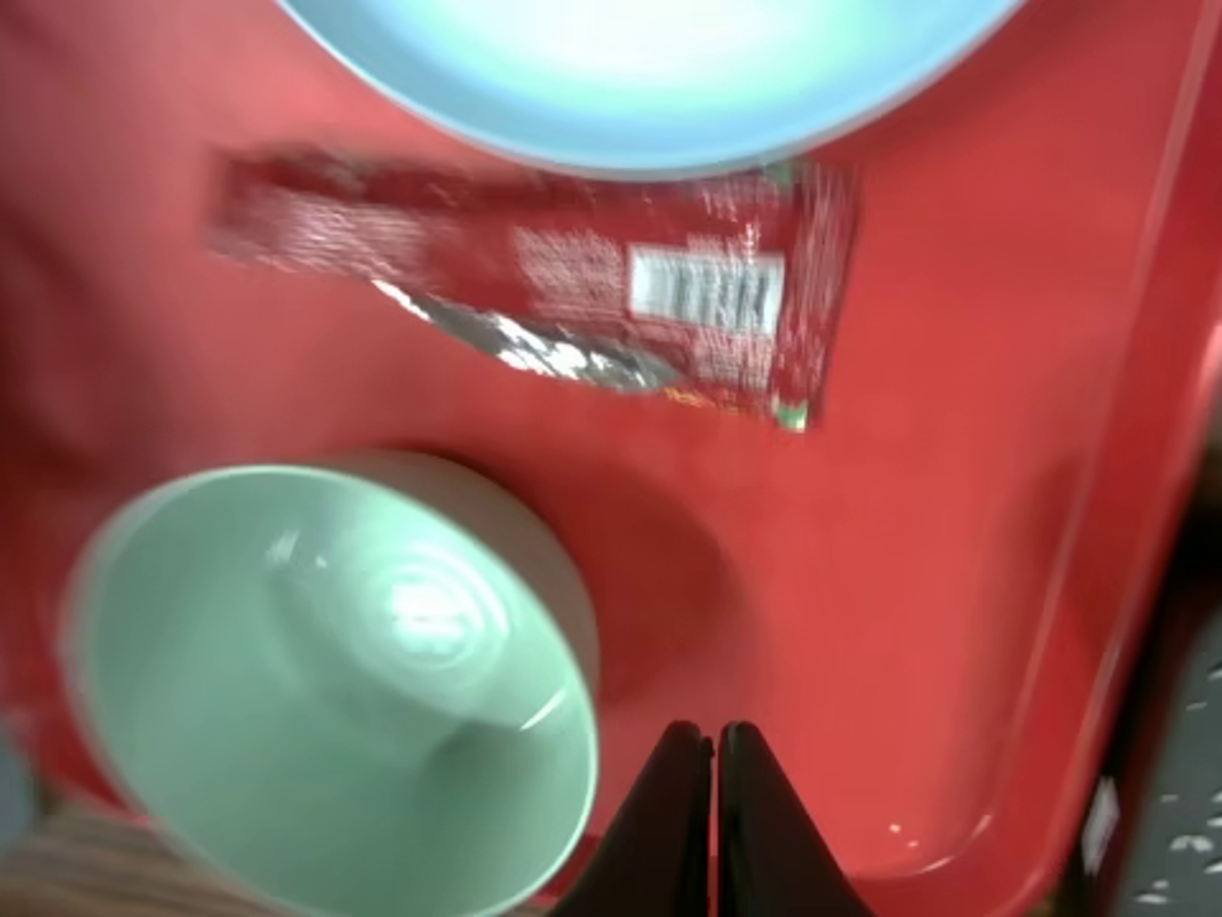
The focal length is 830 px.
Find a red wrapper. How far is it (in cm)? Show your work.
Location: (563, 268)
Edge pixels: (232, 171), (839, 305)
Size in pixels = √((839 - 232)² + (305 - 171)²) = 622 px
Actual size ≈ 13.1 cm
Depth = focal length · actual size / size in pixels = 830 · 13.1 / 622 = 17.5 cm
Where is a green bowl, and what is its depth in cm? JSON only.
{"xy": [322, 676], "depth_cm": 22.0}
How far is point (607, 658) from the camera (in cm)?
22.0
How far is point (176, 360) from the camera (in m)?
0.21
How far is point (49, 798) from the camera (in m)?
0.27
